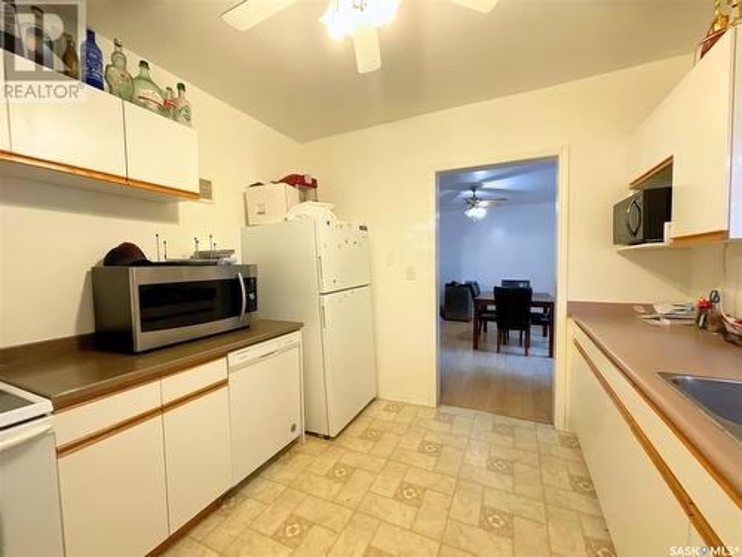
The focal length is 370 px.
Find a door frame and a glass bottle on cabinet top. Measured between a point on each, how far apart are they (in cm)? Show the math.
Door frame: at (560, 265), depth ≈ 283.2 cm
Glass bottle on cabinet top: at (39, 40), depth ≈ 169.3 cm
Difference across the image ≈ 312.9 cm
Depth difference = 283.2 - 169.3 = 113.9 cm
Straight-line distance = sqrt(difference across the image^2 + depth difference^2) = sqrt(312.9^2 + 113.9^2) = 333.0 cm
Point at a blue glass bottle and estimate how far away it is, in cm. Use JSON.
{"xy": [91, 61], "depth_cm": 185.7}
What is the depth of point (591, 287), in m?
2.762
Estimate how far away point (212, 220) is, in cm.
282.5
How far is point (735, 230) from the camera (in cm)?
158.8
